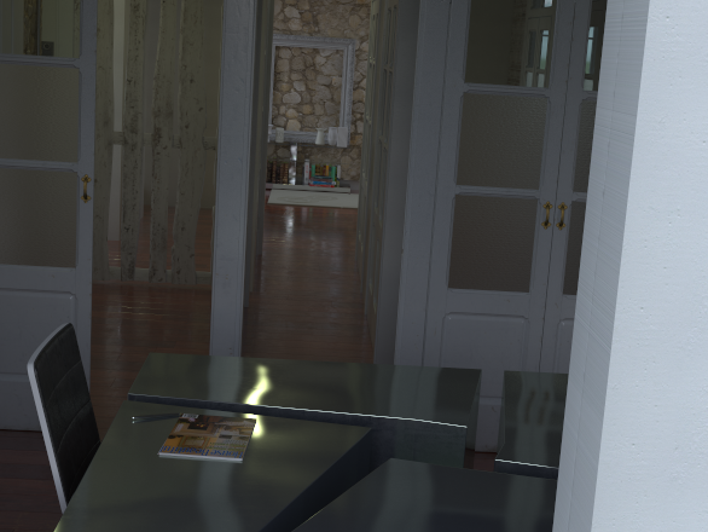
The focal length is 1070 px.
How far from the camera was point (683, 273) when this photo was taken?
1663 millimetres

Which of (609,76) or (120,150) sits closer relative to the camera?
(609,76)

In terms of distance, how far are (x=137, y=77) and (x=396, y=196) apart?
2.41m

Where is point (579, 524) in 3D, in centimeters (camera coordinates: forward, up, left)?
(159, -38, -33)

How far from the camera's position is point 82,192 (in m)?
4.48

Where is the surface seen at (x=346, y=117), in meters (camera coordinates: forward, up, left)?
(12.73, 1.77, 0.09)

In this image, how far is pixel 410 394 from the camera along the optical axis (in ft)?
11.2

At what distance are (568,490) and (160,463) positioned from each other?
139cm

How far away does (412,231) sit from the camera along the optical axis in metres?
4.55

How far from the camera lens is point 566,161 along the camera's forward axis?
452 cm

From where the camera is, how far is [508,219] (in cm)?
458

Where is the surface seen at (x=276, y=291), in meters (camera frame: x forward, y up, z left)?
(7.53, -0.18, 0.55)

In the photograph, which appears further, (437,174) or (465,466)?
(437,174)

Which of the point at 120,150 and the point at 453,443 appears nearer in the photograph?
the point at 453,443

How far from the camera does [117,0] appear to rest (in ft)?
28.2

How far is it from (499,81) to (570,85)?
299 millimetres

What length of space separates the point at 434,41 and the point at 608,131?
116 inches

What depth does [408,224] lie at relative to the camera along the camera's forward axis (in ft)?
14.9

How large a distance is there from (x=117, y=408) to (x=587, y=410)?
12.4 ft

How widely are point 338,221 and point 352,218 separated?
31 cm

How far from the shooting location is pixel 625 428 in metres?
1.71

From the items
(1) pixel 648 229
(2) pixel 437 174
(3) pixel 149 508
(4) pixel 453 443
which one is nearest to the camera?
(1) pixel 648 229

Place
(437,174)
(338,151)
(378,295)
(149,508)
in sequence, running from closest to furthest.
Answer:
(149,508) < (437,174) < (378,295) < (338,151)
